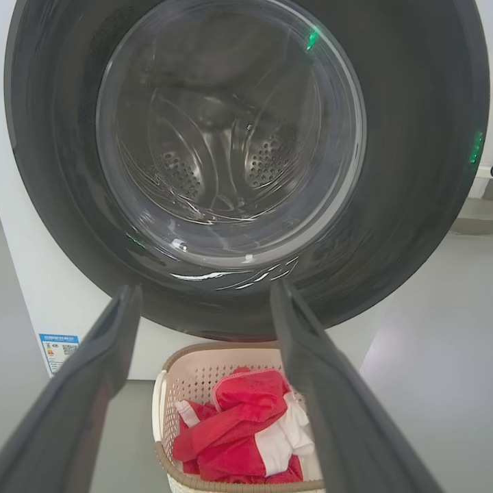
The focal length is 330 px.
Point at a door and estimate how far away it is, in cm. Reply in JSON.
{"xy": [418, 136], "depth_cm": 33.2}
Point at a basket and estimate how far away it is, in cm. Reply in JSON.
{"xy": [192, 370], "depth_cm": 54.2}
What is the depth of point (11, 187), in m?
0.41
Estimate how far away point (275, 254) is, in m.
0.44
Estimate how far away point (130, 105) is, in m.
0.39
